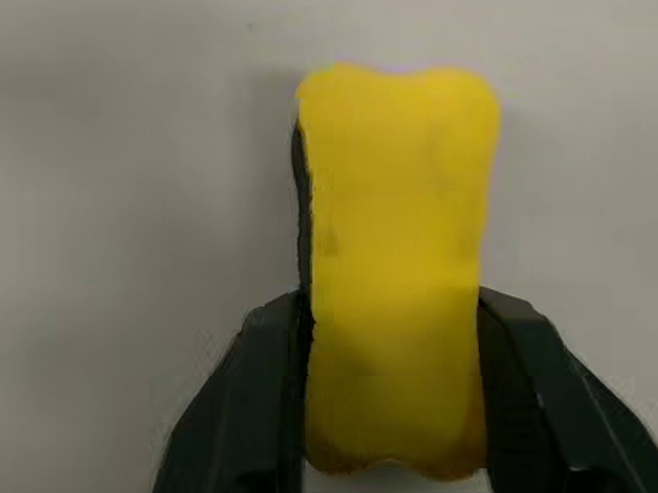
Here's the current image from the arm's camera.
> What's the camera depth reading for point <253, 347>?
7.6 centimetres.
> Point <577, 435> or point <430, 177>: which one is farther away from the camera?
Point <430, 177>.
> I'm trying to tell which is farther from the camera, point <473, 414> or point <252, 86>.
Point <252, 86>.
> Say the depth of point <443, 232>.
9.4 centimetres.
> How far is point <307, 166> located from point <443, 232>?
2.5 centimetres.
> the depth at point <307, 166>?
9.4 centimetres.
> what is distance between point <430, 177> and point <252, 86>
5.0 centimetres.
